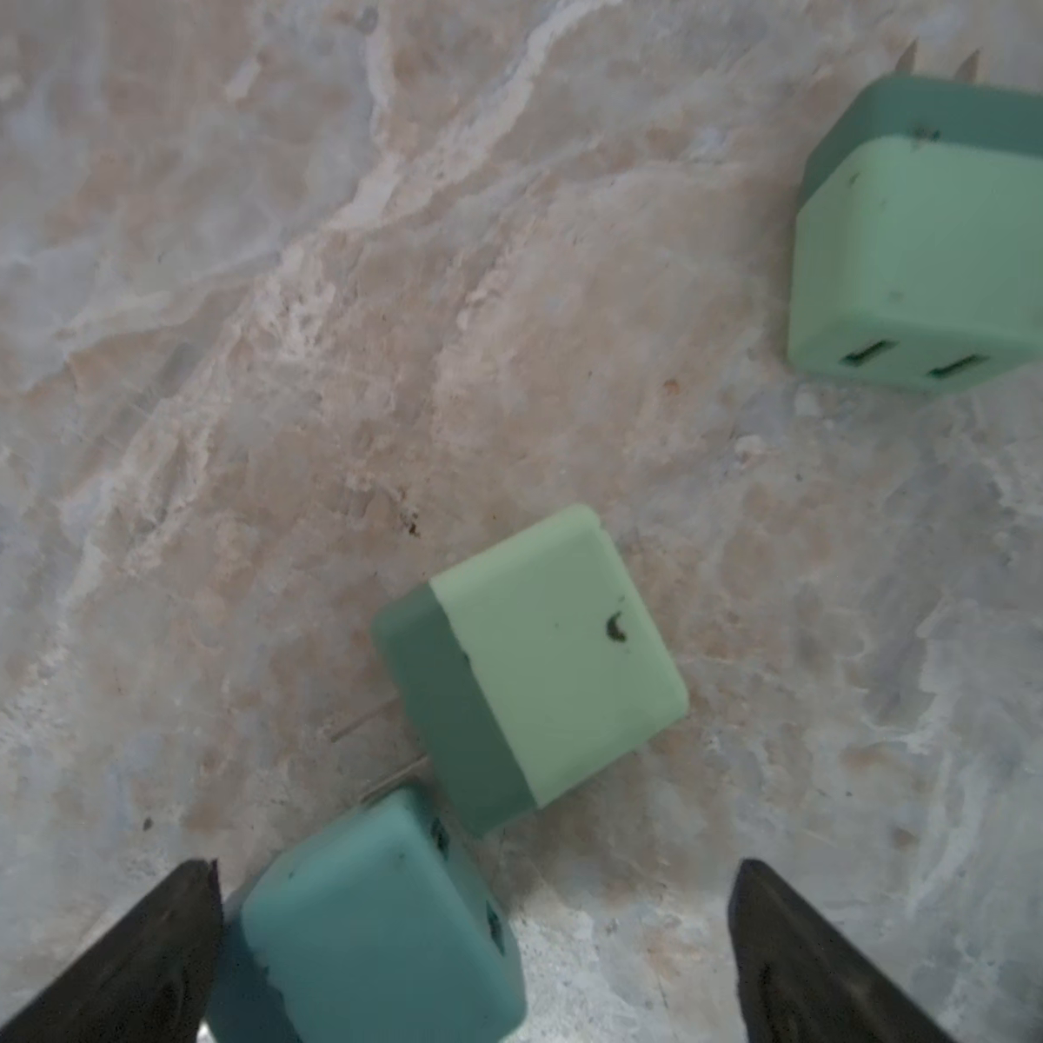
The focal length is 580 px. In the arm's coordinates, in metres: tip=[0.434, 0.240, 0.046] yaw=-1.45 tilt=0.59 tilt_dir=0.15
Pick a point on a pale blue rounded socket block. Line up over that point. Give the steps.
Pale blue rounded socket block: at (370, 921)
Going straight down, the gripper lands at: (452, 898)
Error right in the picture ≈ -0.012 m
Error up in the picture ≈ -0.003 m
Picture right, in the arm's axes = (cos(yaw), sin(yaw)) = (cos(-1.45), sin(-1.45)) = (0.121, -0.993)
Picture up, in the arm's axes = (-sin(yaw), cos(yaw)) = (0.993, 0.121)
Move = error right · picture right + error up · picture up = -0.012 · (0.121, -0.993) + (-0.003) · (0.993, 0.121) = (-0.004, 0.012) m
Target = tip + move = (0.434, 0.240) + (-0.004, 0.012) = (0.430, 0.252) m
Distance to move = √((-0.004)² + 0.012²) = 0.013 m
Lined up before moving (within 0.02 m)? 0.013 < 0.02, so yes
